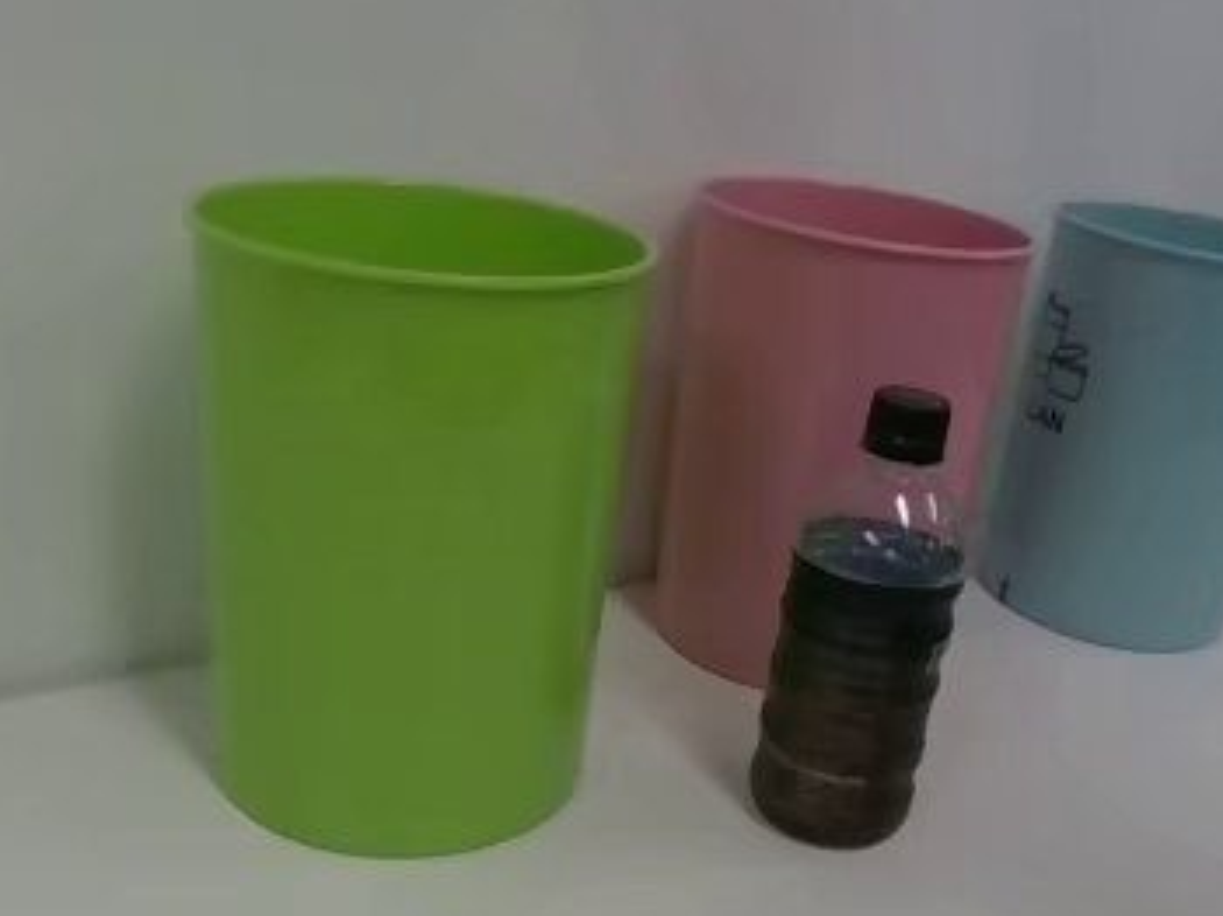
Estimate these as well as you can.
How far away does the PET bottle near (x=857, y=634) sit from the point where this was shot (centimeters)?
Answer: 48.3 cm from the camera.
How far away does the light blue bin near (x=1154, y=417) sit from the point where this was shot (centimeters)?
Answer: 67.5 cm from the camera.
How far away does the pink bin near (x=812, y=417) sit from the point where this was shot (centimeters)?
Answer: 57.3 cm from the camera.
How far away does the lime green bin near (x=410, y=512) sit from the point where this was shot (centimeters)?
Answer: 43.2 cm from the camera.
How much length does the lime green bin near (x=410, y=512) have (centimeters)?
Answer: Approximately 25.7 cm.
